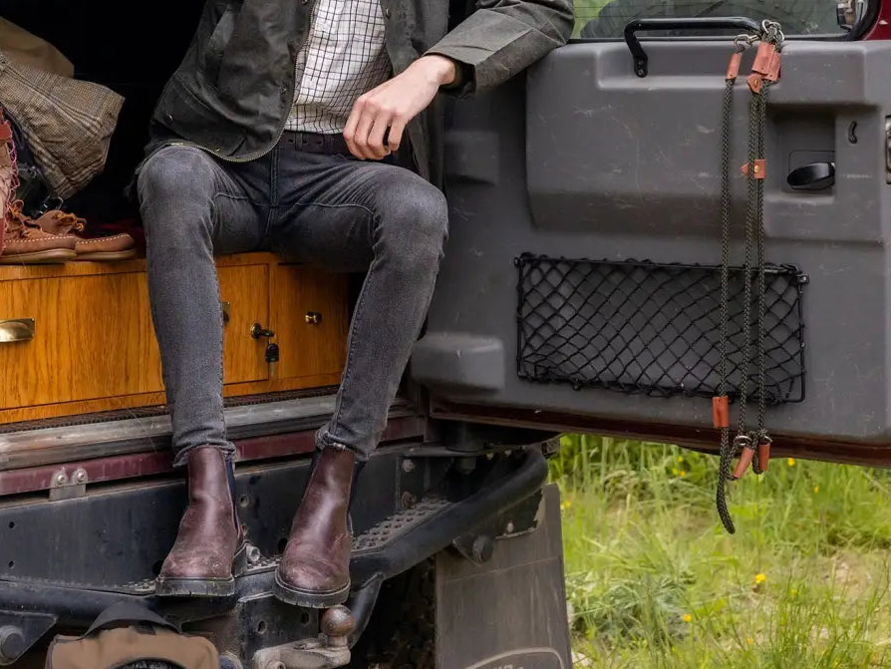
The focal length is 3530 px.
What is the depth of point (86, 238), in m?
7.105
